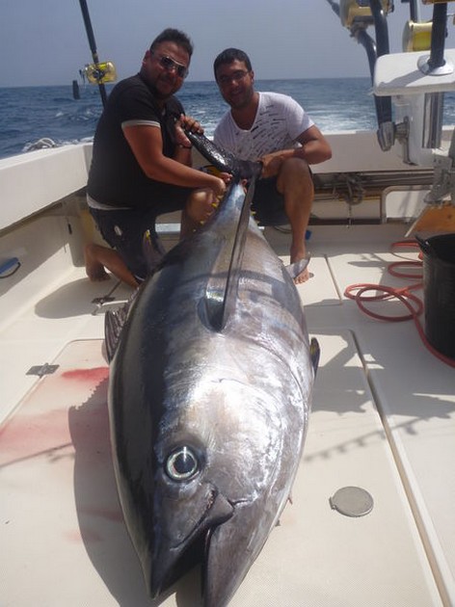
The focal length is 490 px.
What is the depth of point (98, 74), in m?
2.605
